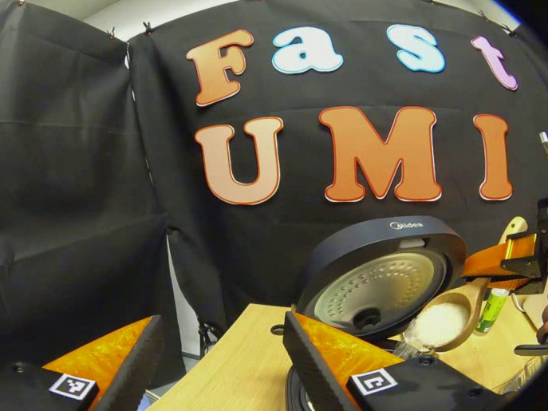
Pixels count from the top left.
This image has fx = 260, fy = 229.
**Question:** Which of the open rice cooker at (379,287) or the spot at (69,53) is the shorter distance from the camera?
[A] the spot at (69,53) [B] the open rice cooker at (379,287)
**Answer:** [B] the open rice cooker at (379,287)

**Question:** From the camera's point of view, is the spot at (393,247) or the spot at (385,48) farther away?
[A] the spot at (385,48) [B] the spot at (393,247)
**Answer:** [A] the spot at (385,48)

**Question:** Can you tell how far the spot at (311,257) is from the camera?
[A] 118.6 cm [B] 57.1 cm [C] 246.3 cm [D] 27.5 cm
**Answer:** [D] 27.5 cm

**Question:** Please determine whether the spot at (159,192) is closer to the camera than the spot at (420,111).
[A] Yes [B] No
**Answer:** [B] No

